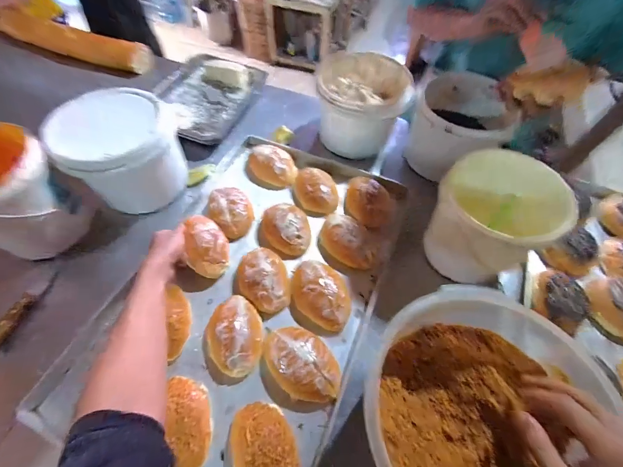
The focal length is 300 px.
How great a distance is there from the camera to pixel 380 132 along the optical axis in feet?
2.536

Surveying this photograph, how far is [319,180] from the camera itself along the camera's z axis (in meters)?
0.696

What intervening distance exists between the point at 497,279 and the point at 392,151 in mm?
404

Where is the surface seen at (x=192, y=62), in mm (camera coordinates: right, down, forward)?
(-374, -539, 947)

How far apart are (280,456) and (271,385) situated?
103mm

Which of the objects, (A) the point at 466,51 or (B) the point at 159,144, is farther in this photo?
(A) the point at 466,51

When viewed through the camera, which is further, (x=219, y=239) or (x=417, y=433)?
(x=219, y=239)

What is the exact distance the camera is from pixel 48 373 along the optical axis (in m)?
0.494

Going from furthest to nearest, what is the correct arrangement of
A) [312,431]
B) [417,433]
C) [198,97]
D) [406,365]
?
[198,97] → [312,431] → [406,365] → [417,433]

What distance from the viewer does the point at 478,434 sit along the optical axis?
0.353 metres

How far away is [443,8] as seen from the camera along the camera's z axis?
0.730 metres

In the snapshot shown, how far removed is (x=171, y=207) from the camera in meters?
0.701

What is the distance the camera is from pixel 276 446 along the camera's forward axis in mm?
420

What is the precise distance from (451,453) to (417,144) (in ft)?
2.122

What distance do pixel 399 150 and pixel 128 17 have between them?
4.586 feet

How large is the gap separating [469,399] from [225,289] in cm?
44.5

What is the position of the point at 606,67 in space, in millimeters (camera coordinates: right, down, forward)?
(790, -444, 802)

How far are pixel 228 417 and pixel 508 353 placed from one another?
16.95 inches

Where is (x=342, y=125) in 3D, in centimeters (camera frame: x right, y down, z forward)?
(7.4, -25.6, 71.0)

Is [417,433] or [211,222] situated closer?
[417,433]

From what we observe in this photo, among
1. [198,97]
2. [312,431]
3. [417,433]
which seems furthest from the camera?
[198,97]

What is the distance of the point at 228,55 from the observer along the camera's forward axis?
237.3 centimetres

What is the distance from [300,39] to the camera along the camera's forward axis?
232.8cm
